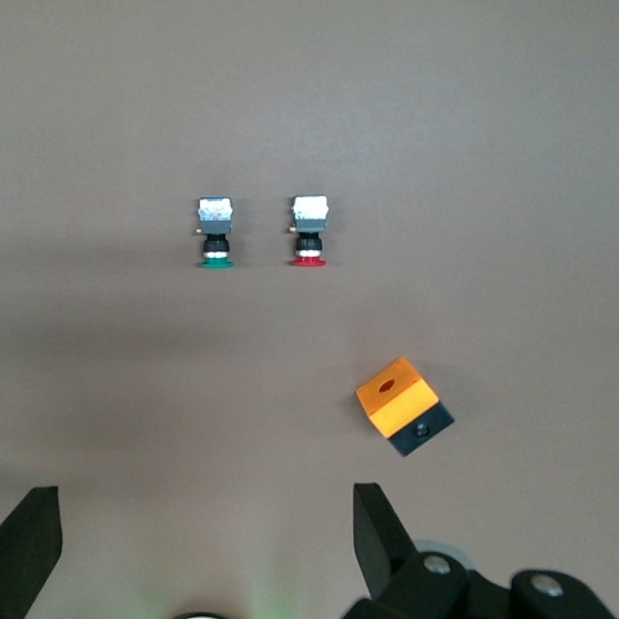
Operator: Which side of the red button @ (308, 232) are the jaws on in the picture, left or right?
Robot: Left
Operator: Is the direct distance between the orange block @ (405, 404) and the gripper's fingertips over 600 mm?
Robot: No
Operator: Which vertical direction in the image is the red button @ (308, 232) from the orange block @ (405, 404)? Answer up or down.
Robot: Up
